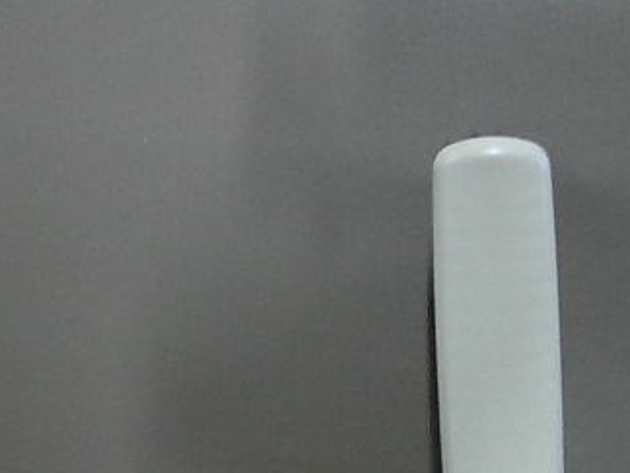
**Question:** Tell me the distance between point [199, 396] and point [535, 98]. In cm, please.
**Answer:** Roughly 17.5 cm.

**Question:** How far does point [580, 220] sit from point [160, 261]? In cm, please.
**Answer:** Roughly 16.5 cm.

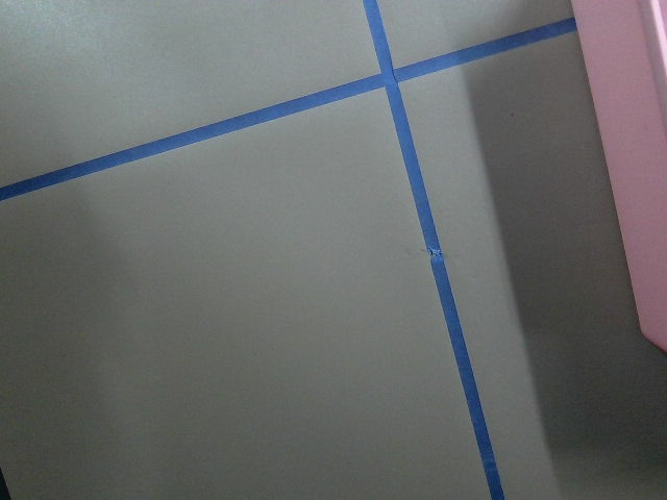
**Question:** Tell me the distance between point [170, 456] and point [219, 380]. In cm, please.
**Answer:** Roughly 7.7 cm.

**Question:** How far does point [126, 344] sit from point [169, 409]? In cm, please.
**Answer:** Roughly 6.3 cm.

